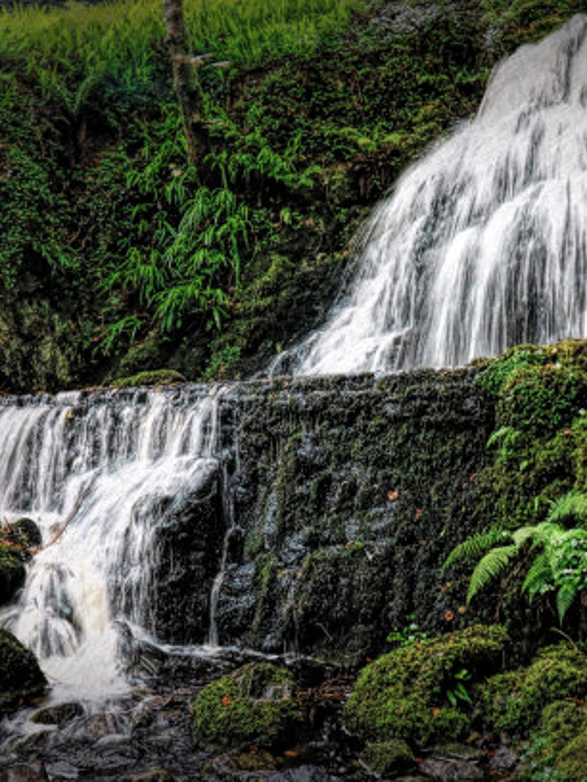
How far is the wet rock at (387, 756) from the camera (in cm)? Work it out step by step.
Opposite edges: (360, 758), (415, 758)
Physical span ≈ 30.4 cm
Span in the image = 415 − 360 = 55 px
Focal length ≈ 620 px
Depth = focal length × physical span ÷ span in the image = 620 × 30.4 ÷ 55 = 342.7 cm
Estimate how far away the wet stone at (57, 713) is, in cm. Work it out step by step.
Opposite edges: (31, 721), (84, 708)
Physical span ≈ 38.3 cm
Span in the image = √((84 − 31)² + (721 − 708)²) = 55 px
Depth = focal length × physical span ÷ span in the image = 620 × 38.3 ÷ 55 = 431.7 cm
